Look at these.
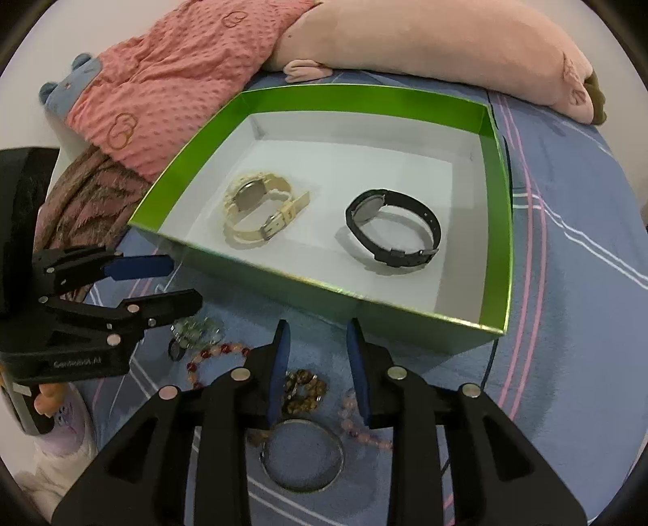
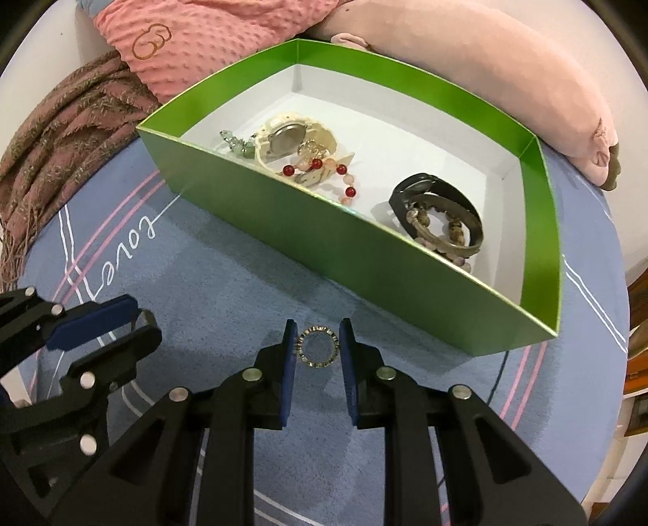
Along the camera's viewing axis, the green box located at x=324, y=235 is 5 inches out.
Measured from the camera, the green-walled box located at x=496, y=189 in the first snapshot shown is 5 inches away.
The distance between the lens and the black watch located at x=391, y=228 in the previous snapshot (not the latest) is 8 inches.
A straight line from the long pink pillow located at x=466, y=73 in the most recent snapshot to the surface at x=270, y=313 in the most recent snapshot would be 18 inches long.
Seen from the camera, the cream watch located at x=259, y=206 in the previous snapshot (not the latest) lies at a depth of 9 inches.
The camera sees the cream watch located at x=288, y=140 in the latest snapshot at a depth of 7 inches.
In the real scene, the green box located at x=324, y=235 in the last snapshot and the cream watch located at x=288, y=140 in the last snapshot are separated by 4 inches, point to point.
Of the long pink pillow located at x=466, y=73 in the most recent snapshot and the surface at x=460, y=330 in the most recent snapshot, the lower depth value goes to the surface at x=460, y=330 in the most recent snapshot.
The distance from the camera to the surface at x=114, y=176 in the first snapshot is 10 inches.
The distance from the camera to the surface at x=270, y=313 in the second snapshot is 6 inches.
